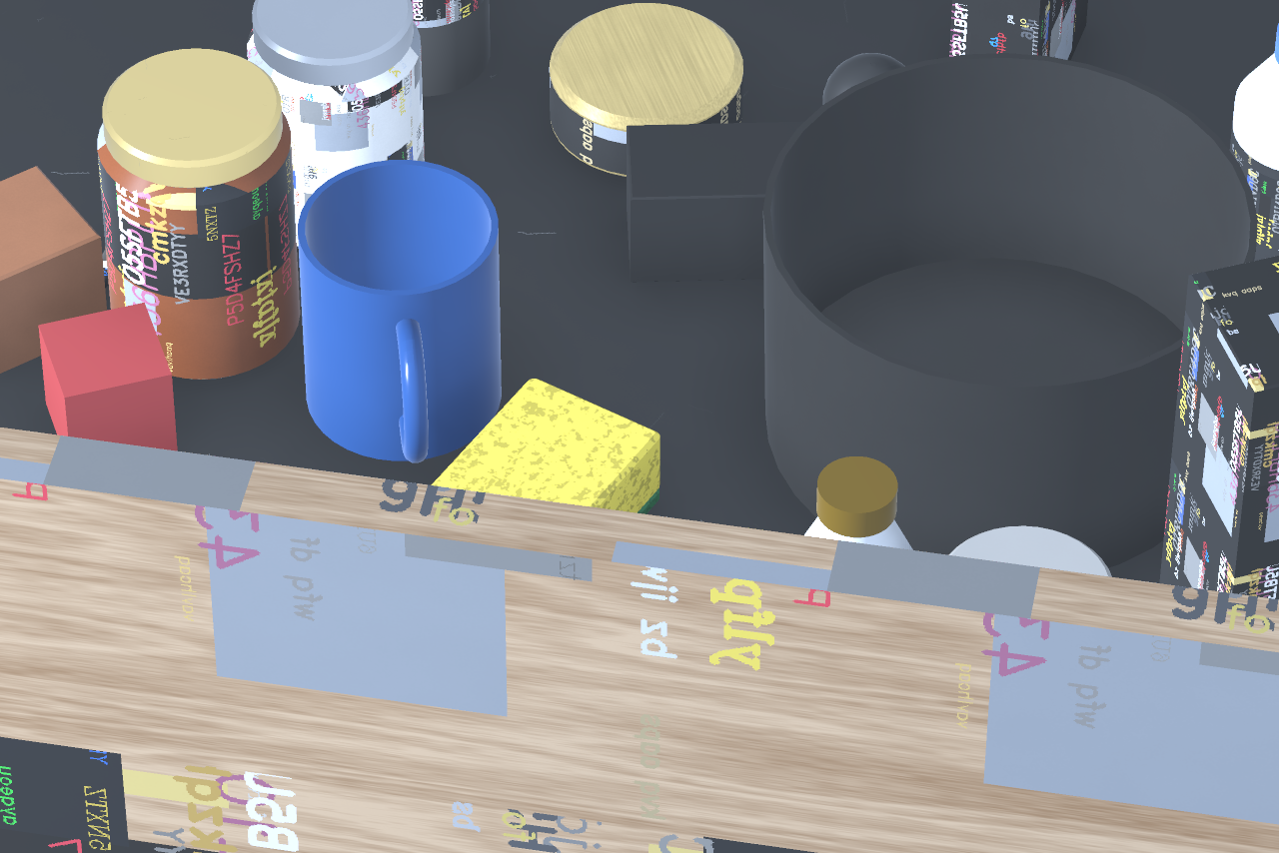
Operator: What's the range from the camera to the surface at <746, 680>? Use metres. No need to be exact. Just the number.
Robot: 1.6
Operator: Need depth of the surface at <1061, 680> from the camera. Use metres. No need to be exact. Just the number.
Robot: 1.6
Operator: Not the pixel distance, the real one: how far is the block at <109, 379> from the can at <639, 78>? Use metres. No need to be exact. Just the number.
Robot: 0.3
Operator: What is the Euclidean distance between the jar at <201, 209> and the pot at <994, 281>? Use metres. No need to be exact. Just the number.
Robot: 0.4
